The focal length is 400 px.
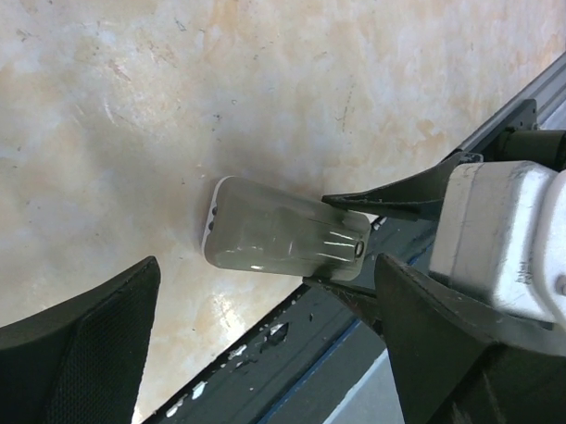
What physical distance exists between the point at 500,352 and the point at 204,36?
0.615 feet

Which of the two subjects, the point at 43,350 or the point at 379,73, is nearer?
the point at 43,350

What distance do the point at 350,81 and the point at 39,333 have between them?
25.3 cm

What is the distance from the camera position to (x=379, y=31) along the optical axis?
0.29 meters

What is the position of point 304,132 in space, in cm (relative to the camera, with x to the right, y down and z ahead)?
(1.3, -5.1, 25.8)

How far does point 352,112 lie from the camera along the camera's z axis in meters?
0.29

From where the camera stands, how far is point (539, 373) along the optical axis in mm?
62

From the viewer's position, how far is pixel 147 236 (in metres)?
0.20

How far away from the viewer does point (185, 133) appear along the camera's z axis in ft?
0.66

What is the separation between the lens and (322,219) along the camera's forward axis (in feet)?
0.83

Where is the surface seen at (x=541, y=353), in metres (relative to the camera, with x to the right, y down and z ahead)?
(0.039, 0.022, 0.062)

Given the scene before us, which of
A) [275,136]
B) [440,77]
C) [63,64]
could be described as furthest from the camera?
[440,77]

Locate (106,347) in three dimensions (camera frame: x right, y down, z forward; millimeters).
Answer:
(-43, 33, 95)

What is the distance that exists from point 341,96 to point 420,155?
120 millimetres

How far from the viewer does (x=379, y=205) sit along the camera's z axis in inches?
8.94

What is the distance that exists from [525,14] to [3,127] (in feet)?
1.74

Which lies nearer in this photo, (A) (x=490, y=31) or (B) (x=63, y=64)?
(B) (x=63, y=64)

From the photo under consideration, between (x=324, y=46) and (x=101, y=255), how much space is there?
0.18 m

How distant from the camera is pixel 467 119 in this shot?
410 millimetres

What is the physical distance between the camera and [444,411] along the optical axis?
9.3 centimetres

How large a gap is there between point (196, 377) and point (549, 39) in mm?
588

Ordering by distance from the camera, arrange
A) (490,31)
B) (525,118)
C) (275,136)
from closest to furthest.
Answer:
(275,136)
(490,31)
(525,118)

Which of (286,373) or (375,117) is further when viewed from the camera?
(375,117)
